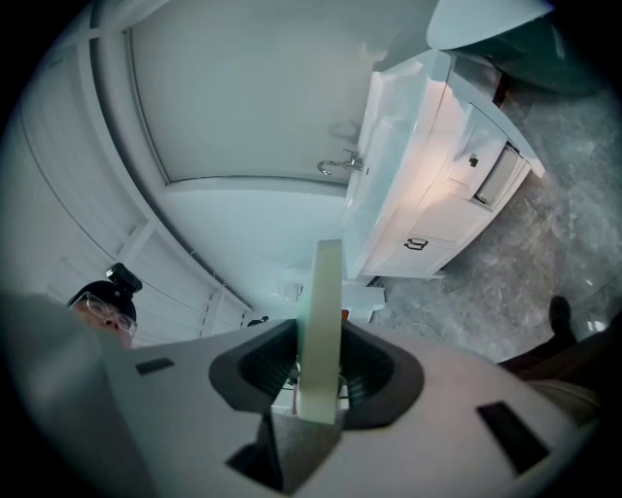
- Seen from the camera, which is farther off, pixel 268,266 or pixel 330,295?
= pixel 268,266
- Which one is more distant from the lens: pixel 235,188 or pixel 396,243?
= pixel 235,188
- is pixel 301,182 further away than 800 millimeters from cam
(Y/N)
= Y
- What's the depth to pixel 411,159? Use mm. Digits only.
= 339
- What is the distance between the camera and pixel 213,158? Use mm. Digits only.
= 926
